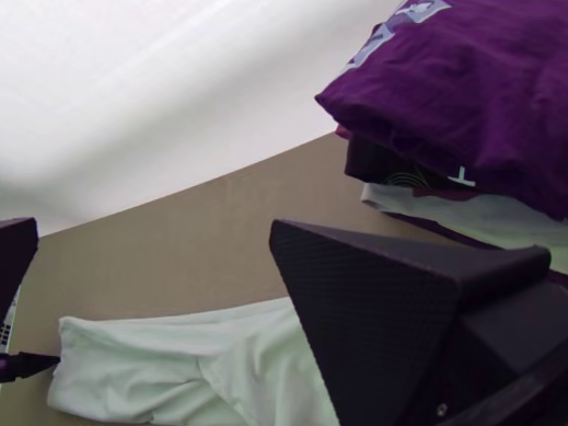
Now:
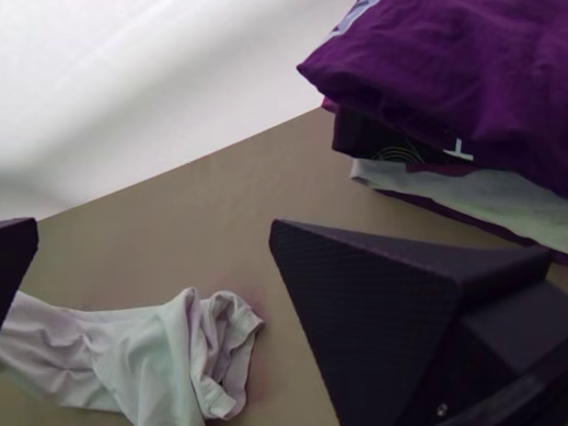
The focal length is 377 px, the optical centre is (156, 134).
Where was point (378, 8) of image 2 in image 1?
[392, 43]
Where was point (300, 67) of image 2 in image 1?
[318, 97]
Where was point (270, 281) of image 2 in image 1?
[281, 298]
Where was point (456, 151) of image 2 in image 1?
[460, 178]
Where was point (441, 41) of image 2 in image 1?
[449, 76]
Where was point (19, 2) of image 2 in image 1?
[47, 21]
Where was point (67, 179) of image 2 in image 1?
[84, 195]
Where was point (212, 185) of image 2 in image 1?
[227, 205]
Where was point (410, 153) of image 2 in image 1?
[418, 179]
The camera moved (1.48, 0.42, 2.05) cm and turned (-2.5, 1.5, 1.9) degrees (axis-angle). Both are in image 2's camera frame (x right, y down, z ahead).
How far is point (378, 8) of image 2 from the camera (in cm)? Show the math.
Match in image 1: (392, 43)
Lens distortion: too large to triangulate
Estimated depth ≈ 24.6 cm
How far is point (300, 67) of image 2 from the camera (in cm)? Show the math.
Match in image 1: (318, 97)
Lens distortion: too large to triangulate
Estimated depth ≈ 28.3 cm
